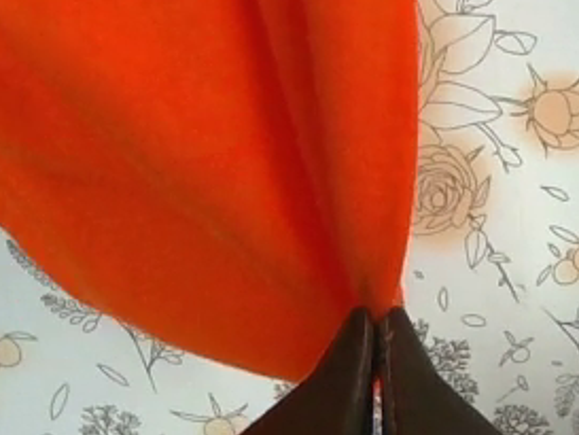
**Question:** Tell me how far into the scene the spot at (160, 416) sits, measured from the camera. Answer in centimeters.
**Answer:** 25 centimeters

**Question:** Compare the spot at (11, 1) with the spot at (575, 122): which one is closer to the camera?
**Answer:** the spot at (11, 1)

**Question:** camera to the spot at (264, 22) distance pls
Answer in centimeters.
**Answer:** 17 centimeters

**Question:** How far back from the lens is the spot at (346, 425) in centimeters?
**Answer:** 9 centimeters

